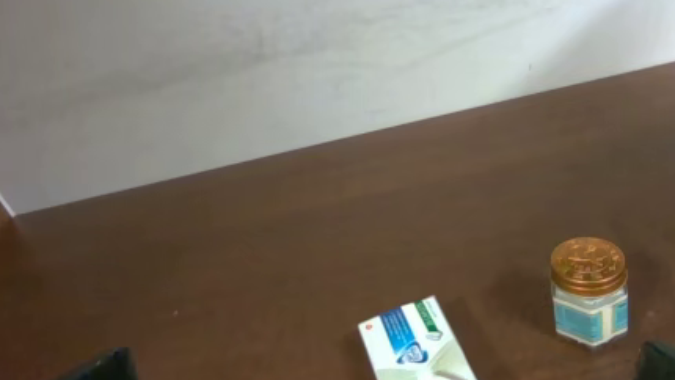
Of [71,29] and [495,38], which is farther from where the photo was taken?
[71,29]

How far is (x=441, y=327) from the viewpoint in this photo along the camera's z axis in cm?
29.1

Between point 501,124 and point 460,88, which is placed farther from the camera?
point 460,88

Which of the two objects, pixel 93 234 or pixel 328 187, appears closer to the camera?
pixel 328 187

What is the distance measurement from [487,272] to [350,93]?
32.8cm

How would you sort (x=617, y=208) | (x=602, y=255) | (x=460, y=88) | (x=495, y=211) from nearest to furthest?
(x=602, y=255) → (x=617, y=208) → (x=495, y=211) → (x=460, y=88)

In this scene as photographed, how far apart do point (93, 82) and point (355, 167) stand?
339 mm

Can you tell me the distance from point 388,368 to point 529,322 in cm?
9.8

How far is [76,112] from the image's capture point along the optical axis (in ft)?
2.185

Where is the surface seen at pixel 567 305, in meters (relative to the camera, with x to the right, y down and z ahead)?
(0.128, 0.064, 0.271)

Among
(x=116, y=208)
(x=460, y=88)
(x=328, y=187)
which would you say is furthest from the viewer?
(x=116, y=208)

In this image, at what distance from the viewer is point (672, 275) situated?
0.302m

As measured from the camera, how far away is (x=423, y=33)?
57.6cm

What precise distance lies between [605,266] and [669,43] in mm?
435

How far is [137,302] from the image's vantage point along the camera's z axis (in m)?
0.466

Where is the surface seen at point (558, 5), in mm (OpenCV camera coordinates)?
(247, -207, 546)

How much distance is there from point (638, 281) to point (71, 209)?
0.672 meters

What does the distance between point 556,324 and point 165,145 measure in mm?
539

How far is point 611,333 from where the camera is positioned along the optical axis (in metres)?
0.269

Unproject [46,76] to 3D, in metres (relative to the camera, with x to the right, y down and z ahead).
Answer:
(-0.346, -0.136, 0.647)

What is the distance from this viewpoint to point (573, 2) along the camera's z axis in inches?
21.36

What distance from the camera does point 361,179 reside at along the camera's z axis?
1.760 ft

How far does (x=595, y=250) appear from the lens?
267 mm
